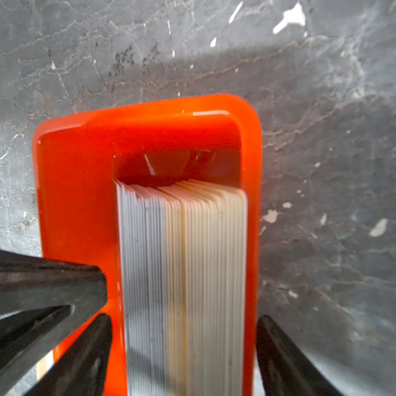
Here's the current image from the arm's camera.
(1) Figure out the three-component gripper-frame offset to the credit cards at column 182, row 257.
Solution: right: 0.0 centimetres, up: 4.2 centimetres, back: 0.8 centimetres
